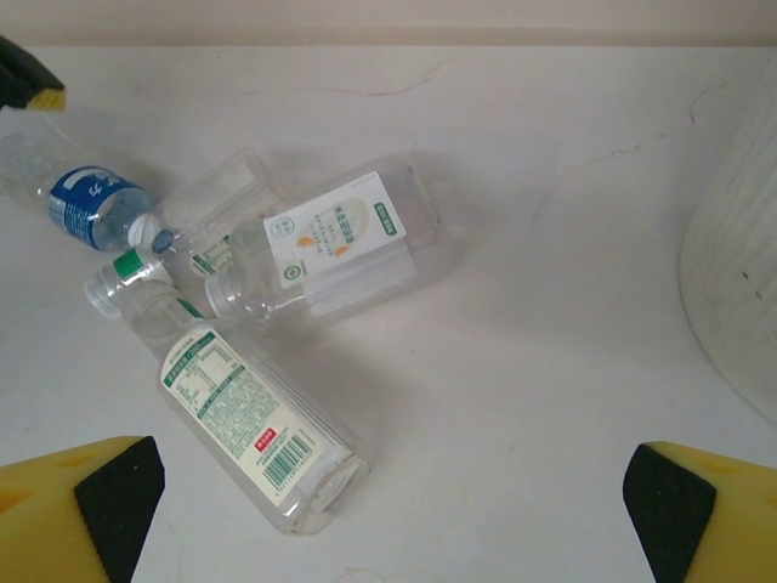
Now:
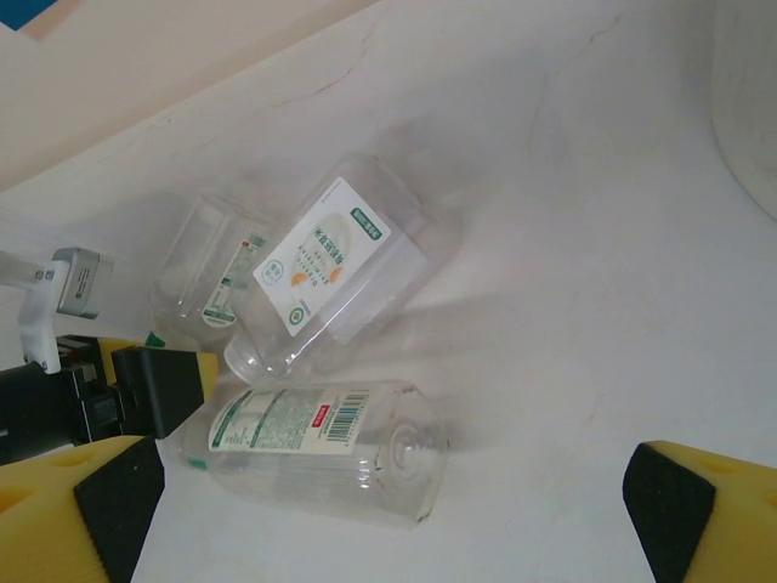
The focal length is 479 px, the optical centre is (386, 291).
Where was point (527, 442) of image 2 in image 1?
[449, 452]
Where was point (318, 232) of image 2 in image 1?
[338, 210]
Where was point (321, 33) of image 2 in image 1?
[393, 48]
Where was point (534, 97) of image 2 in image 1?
[553, 178]
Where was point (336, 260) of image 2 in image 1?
[347, 239]
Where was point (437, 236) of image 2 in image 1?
[433, 256]
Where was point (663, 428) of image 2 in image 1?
[563, 474]
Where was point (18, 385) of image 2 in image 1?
moved
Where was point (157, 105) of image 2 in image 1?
[214, 39]
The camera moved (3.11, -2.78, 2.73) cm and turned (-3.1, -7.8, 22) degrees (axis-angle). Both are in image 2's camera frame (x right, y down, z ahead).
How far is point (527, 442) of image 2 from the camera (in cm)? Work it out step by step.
Same point in image 1: (449, 452)
Lens distortion: small
Corrected for the turn = (449, 452) rotated by (3.1, 7.8, -22) degrees = (567, 381)
Parallax in y = 381 - 442 = -61 px
Pixels from centre = 381 - 291 = 90 px
Depth = (focal length × move down - pixels from centre × move ahead) / parallax = (479 × (-2.78) - 90 × 2.73) / (-61) = (-1331.62 - 245.7) / (-61) = -1577.32 / (-61) = 25.9 cm
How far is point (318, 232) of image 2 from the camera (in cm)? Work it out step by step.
Same point in image 1: (338, 210)
Lens distortion: small
Corrected for the turn = (338, 210) rotated by (3.1, 7.8, -22) degrees = (370, 196)
Parallax in x = 370 - 318 = 52 px
Pixels from centre = 370 - 386 = -16 px
Depth = (focal length × move right - pixels from centre × move ahead) / parallax = (479 × 3.11 - (-16) × 2.73) / 52 = (1489.69 - (-43.68)) / 52 = 1533.37 / 52 = 29.5 cm
